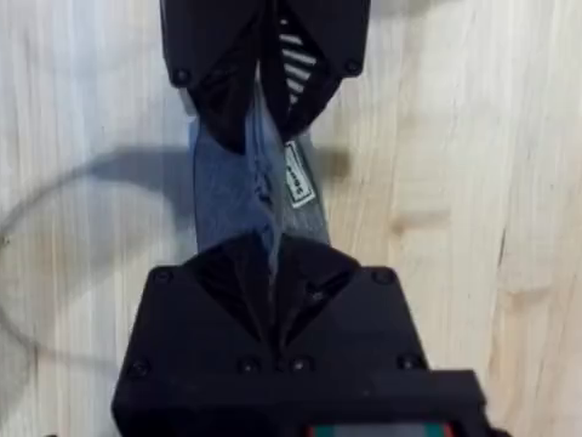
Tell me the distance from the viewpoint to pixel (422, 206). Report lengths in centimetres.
32.4 cm.
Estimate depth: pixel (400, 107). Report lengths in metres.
0.308 m.
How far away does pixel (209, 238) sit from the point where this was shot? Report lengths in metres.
0.238 m.
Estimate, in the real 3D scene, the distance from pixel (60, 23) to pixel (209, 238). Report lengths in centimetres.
16.2 cm.
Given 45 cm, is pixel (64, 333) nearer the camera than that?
Yes.
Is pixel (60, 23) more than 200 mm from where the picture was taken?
Yes.
